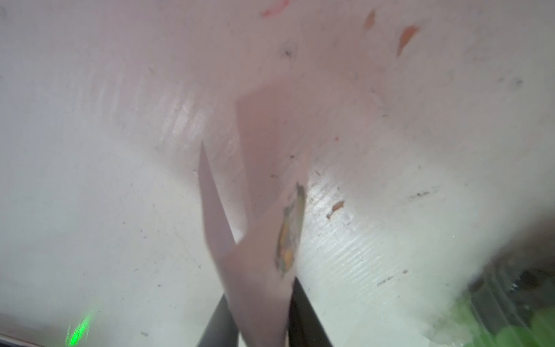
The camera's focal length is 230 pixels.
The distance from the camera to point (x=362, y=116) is 8.0 centimeters.
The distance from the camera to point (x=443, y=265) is 11.8 centimeters.
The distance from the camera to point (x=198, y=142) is 8.4 centimeters.
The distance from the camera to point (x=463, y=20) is 6.6 centimeters.
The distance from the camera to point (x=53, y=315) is 15.3 centimeters.
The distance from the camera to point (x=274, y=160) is 8.9 centimeters.
